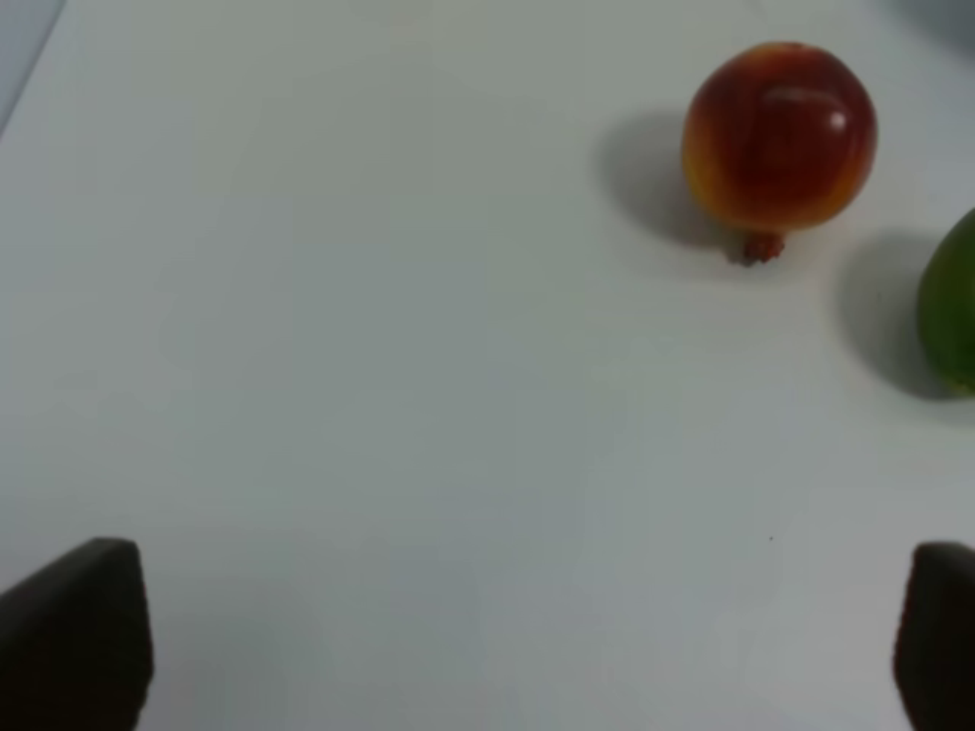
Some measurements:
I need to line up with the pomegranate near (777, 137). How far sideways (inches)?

4 in to the right

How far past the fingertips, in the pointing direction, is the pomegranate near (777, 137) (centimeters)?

28 cm

